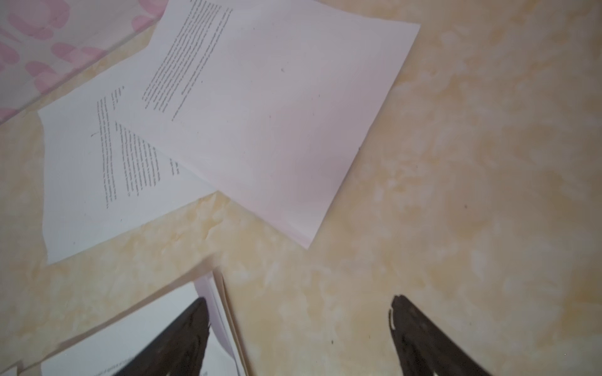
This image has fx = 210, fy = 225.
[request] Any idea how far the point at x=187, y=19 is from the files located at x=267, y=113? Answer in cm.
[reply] 17.1
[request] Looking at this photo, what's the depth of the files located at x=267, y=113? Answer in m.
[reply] 0.214
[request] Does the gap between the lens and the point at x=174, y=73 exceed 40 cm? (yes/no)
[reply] no
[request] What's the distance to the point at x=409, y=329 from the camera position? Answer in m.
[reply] 0.078
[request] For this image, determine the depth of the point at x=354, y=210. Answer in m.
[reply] 0.180
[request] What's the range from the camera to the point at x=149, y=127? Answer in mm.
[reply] 248
